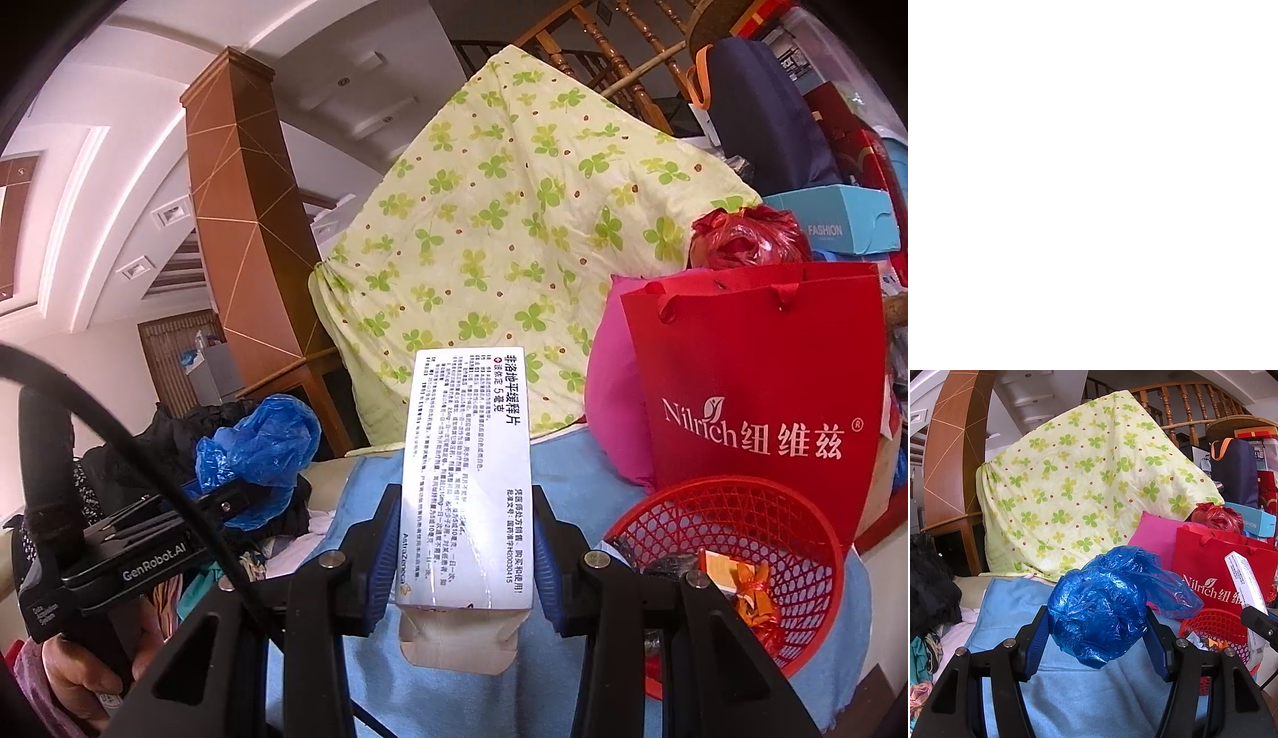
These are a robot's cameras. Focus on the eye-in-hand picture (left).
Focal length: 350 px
* **depth difference (the surface at (440, 217) farther than the pink cushion at (616, 398)):** 53.9 cm
* **viewer distance to the white medicine box at (468, 477):** 11.1 cm
* **distant one of the surface at (502, 230), the surface at (657, 615):** the surface at (502, 230)
* **foreground pick, the surface at (214, 391) vs the surface at (552, 481):** the surface at (552, 481)
* **larger camera distance the surface at (632, 400) or the surface at (433, 206):** the surface at (433, 206)
* **3D distance between the pink cushion at (616, 398) and the white medicine box at (468, 477):** 52.0 cm
